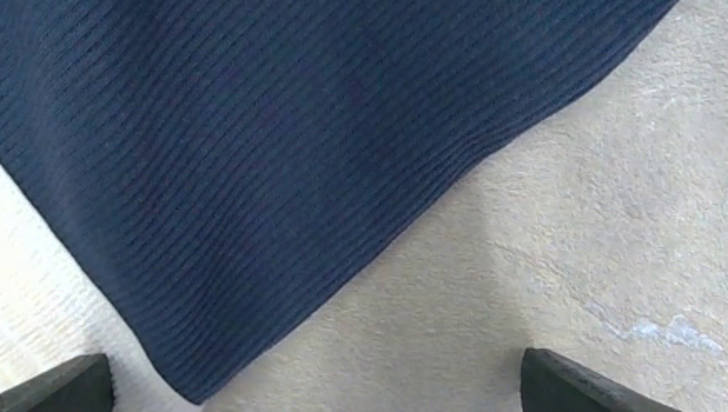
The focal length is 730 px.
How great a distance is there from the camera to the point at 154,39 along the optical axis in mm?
125

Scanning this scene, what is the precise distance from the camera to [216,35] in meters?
0.127

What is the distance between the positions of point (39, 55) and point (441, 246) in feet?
0.278

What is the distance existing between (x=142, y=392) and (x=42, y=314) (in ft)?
0.090

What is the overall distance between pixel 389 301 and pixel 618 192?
5.1cm

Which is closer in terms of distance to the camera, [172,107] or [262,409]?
[172,107]

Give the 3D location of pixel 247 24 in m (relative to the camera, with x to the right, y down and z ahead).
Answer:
(-0.021, -0.032, 0.127)

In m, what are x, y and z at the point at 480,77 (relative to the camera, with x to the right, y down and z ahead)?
(0.021, -0.023, 0.131)

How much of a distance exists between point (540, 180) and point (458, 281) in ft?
0.086

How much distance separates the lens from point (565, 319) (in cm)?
15.4

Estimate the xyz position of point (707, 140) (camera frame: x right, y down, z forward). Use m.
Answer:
(0.067, -0.013, 0.145)

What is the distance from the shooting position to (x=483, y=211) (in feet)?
0.486

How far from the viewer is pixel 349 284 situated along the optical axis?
0.498 ft

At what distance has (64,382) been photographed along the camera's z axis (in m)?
0.116

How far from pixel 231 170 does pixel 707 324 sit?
0.103m

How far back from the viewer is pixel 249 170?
0.134 metres

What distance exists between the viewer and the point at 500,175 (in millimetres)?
146

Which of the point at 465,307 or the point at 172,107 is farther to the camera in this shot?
the point at 465,307

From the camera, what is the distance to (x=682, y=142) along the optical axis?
145mm

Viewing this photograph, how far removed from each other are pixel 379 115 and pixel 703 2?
0.065 metres
